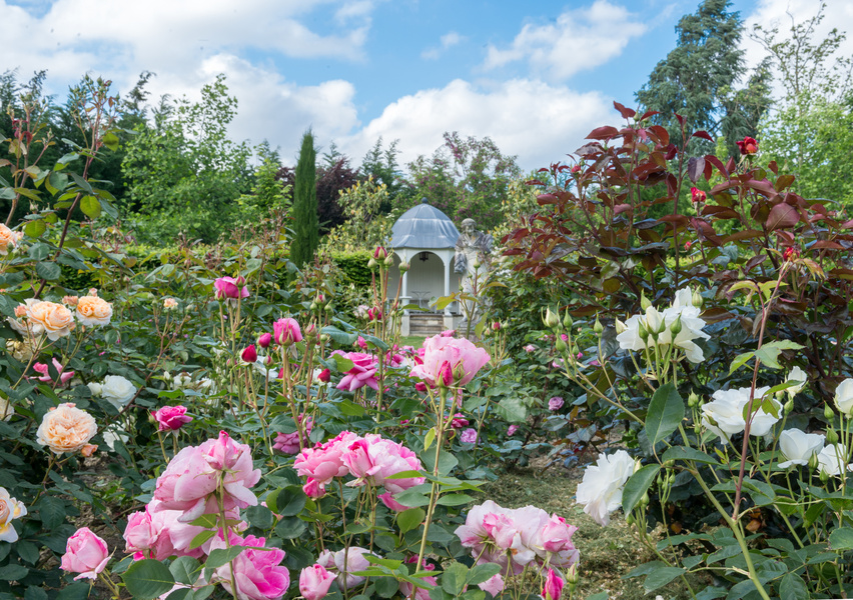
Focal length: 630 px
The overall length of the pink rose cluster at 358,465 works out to 162 millimeters.
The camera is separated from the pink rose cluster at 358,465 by 780 millimeters.
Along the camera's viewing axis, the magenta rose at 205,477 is 734 millimeters out.
